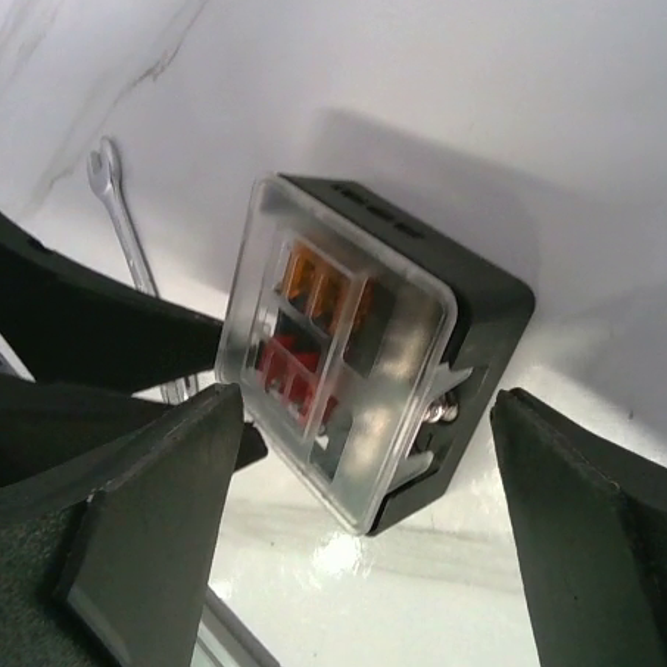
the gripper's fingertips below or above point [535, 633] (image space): Above
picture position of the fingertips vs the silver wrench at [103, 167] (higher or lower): Lower
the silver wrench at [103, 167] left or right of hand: Left
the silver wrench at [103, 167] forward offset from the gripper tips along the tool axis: 8 in
